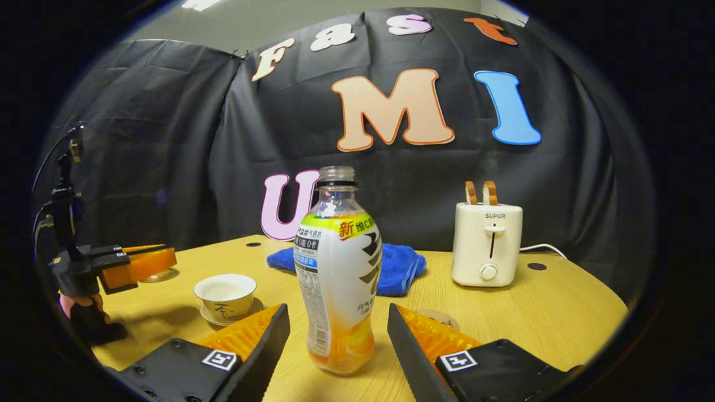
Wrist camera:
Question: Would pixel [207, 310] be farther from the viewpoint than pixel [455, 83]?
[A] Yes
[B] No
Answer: [B] No

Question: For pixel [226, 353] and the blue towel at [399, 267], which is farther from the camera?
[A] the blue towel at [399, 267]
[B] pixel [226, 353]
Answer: [A] the blue towel at [399, 267]

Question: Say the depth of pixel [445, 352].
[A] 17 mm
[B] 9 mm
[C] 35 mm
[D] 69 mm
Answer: [D] 69 mm

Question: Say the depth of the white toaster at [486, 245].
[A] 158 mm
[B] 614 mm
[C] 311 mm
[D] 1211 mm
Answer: [C] 311 mm

